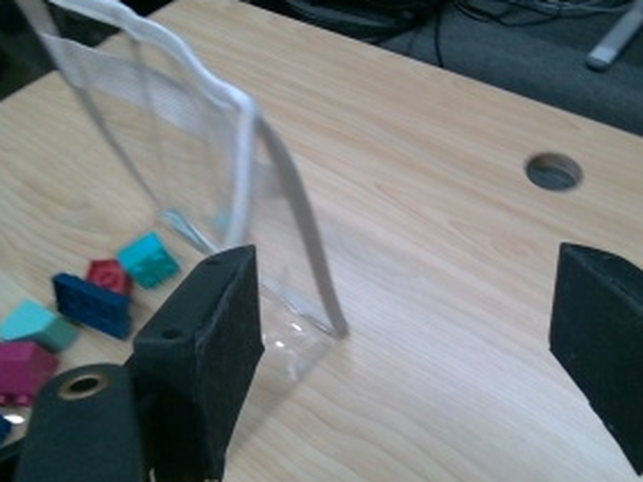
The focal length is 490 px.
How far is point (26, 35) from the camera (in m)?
0.285
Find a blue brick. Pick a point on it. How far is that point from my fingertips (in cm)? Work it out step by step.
Where the fingertips would meet: at (402, 271), depth ≈ 11.2 cm
Blue brick: at (93, 304), depth ≈ 34.5 cm
Forward = object depth − fingertip depth = 34.5 − 11.2 = 23.3 cm
Right of the fingertips ≈ -19.9 cm
Down from the fingertips ≈ 3.7 cm
Distance = √(forward² + right² + down²) = √(23.3² + (-19.9)² + 3.7²) = 30.9 cm
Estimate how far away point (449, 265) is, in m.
0.378
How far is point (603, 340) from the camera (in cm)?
8.2
